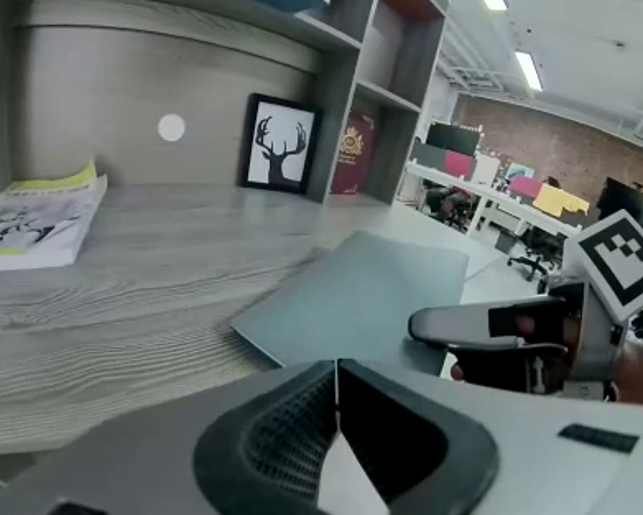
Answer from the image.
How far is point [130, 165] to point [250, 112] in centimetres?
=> roughly 25.8 centimeters
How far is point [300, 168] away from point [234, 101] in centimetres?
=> roughly 20.4 centimeters
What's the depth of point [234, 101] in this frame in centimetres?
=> roughly 43.0 centimeters
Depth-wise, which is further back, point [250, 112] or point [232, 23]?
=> point [250, 112]
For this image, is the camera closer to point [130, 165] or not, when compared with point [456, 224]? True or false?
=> true
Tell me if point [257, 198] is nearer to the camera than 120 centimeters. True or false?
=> true
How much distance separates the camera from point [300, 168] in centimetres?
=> roughly 54.6 centimeters
